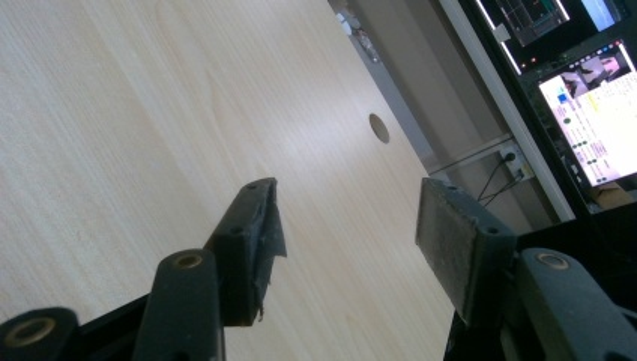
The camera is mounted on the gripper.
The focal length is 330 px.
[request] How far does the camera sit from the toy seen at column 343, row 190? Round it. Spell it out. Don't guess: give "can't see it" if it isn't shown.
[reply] can't see it
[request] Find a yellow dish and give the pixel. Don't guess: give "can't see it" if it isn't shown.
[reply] can't see it
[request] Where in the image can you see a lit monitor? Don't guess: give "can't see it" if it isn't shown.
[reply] column 594, row 83
